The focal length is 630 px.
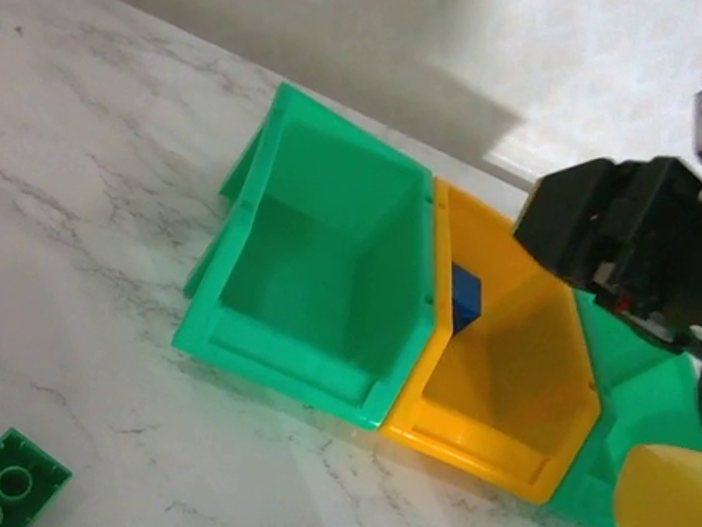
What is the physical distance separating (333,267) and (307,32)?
0.795 feet

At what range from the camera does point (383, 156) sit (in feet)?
1.374

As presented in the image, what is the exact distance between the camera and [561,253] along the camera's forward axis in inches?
11.96

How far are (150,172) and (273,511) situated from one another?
0.223 meters

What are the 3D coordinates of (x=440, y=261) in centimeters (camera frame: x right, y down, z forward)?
(5.2, -0.1, 37.6)

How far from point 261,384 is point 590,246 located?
173 millimetres

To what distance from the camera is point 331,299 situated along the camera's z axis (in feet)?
1.375

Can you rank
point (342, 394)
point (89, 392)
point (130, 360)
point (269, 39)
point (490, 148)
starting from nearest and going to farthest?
point (89, 392)
point (130, 360)
point (342, 394)
point (269, 39)
point (490, 148)

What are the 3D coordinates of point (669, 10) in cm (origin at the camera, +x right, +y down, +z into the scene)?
(28.1, -22.4, 58.6)

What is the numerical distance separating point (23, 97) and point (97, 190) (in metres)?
0.079

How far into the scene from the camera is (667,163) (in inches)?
10.86

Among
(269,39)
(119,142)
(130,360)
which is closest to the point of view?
(130,360)

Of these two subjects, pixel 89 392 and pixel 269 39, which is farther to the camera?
pixel 269 39

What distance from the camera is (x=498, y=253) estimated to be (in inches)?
18.55

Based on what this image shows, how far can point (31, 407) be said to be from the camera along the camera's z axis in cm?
26.9

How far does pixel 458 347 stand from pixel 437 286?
0.392ft

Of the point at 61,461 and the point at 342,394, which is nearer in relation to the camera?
the point at 61,461

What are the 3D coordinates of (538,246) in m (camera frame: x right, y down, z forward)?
(0.091, -0.008, 0.317)

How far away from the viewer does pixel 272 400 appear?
347 mm

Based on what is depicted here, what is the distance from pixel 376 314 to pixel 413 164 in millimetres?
113

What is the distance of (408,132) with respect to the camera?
661 mm

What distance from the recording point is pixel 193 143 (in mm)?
438

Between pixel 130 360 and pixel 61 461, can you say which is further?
pixel 130 360
